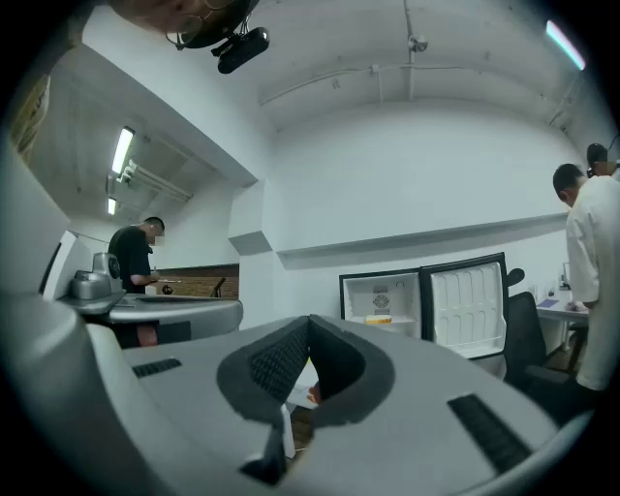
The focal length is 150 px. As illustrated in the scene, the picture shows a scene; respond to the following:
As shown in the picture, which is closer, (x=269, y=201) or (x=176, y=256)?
(x=269, y=201)

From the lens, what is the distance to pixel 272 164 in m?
1.42

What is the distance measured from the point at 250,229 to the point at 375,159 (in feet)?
3.79

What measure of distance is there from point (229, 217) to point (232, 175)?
0.58 m

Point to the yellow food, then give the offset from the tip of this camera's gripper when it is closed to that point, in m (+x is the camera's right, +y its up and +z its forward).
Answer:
(379,319), offset (0.362, -0.327, 0.569)

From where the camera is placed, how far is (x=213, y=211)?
67.58 inches

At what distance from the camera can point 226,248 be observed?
1.46 m

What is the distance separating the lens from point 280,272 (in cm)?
120.3

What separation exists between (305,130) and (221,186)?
1348 mm

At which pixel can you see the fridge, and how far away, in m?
[383, 290], 0.826 m

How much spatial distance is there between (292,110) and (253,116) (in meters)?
0.47

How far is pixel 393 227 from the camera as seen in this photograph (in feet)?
2.93

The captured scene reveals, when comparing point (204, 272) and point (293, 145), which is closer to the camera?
point (293, 145)

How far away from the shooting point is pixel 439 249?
0.87 metres

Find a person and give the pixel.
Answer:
[131, 257]

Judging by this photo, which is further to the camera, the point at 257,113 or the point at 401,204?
the point at 257,113

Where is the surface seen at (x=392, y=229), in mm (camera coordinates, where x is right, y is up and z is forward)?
(542, 114, 892)

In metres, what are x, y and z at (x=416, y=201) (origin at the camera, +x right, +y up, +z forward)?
(0.726, 0.306, 0.863)

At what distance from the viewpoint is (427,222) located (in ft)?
2.66

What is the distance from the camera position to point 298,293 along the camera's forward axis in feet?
3.88
